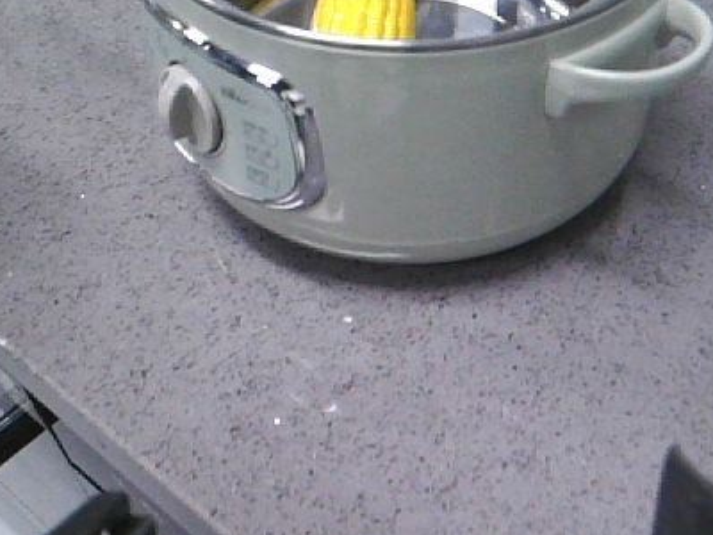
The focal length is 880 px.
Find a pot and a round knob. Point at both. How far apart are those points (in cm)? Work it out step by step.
Pot: at (451, 141), depth ≈ 34.7 cm
Round knob: at (186, 106), depth ≈ 36.8 cm
Offset across the image ≈ 11.1 cm
Depth offset = 36.8 − 34.7 = 2.1 cm
Distance = √(offset across the image² + depth offset²) = √(11.1² + 2.1²) = 11.3 cm
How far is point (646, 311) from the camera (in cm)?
41.0
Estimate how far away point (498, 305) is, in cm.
41.3
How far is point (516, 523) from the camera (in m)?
0.342
